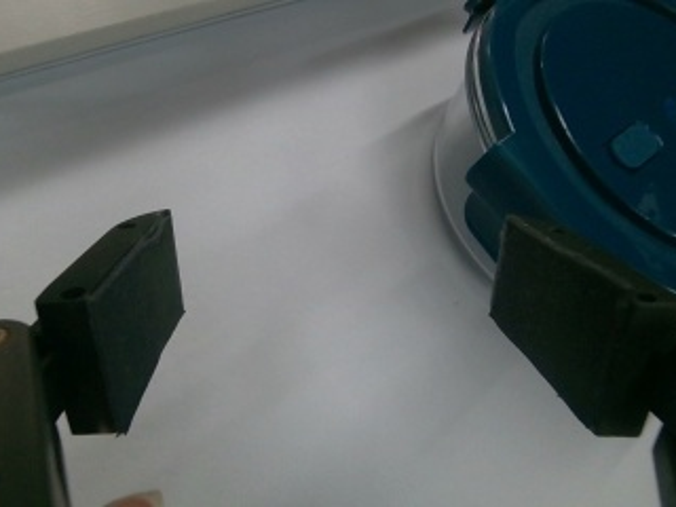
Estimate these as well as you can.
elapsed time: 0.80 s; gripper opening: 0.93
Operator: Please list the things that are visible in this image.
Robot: Two gripper jaws, a lidded container, a pale surface and a small part of what may be a fingertip are visible.
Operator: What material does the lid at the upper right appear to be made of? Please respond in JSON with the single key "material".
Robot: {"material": "plastic"}
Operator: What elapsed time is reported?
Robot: The reported elapsed time is 0.80 s.
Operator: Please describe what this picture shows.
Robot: The picture shows two dark gripper jaws above a plain white surface, with a container that has a teal lid partly in view at the upper right.
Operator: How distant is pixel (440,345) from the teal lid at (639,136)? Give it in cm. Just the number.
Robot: 9.7
